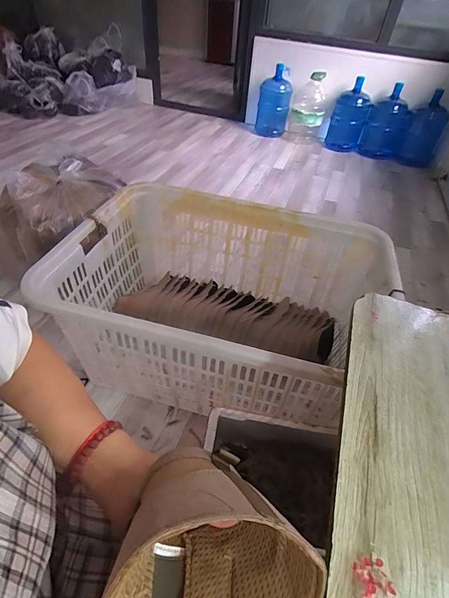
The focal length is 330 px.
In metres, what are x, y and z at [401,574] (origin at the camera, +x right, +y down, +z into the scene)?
(0.157, 0.246, 0.292)

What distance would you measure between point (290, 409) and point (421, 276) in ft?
4.25

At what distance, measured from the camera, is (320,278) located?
1133mm

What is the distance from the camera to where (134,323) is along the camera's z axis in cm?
64.1

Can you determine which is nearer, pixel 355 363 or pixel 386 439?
pixel 386 439

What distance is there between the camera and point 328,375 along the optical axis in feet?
1.89

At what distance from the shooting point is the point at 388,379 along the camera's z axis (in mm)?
436

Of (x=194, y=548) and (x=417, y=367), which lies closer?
(x=194, y=548)

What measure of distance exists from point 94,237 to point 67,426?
2.544 feet

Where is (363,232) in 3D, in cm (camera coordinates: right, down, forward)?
(42.0, -20.1, 99.1)

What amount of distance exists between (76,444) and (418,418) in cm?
38.9

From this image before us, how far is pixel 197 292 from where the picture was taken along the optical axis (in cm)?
113.7

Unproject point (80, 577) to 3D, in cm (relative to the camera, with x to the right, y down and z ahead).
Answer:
(-12.0, 23.2, 27.3)

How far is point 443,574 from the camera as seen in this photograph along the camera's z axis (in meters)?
0.29

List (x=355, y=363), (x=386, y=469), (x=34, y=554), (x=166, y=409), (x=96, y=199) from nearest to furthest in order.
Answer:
(x=34, y=554) → (x=386, y=469) → (x=355, y=363) → (x=166, y=409) → (x=96, y=199)

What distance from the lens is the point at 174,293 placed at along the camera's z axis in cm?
110.8

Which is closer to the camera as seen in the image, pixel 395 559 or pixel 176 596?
pixel 176 596

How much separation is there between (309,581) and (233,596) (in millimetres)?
65

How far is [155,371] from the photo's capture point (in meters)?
0.78

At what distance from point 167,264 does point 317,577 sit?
1.11 metres

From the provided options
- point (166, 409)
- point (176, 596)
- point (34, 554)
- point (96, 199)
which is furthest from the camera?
point (96, 199)

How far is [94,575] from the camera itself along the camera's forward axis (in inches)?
10.90

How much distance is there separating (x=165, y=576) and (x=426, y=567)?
0.768ft
